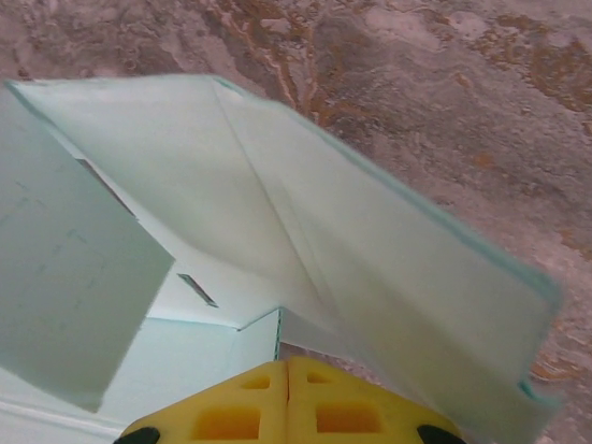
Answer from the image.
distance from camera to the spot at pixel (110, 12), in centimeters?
23.9cm
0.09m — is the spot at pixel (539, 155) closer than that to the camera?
Nope
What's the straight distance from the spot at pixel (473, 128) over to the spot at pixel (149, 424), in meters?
0.182m
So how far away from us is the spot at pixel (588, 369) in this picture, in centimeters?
17.5cm
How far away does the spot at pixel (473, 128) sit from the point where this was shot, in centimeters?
19.4cm
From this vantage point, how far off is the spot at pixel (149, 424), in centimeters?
6.5cm
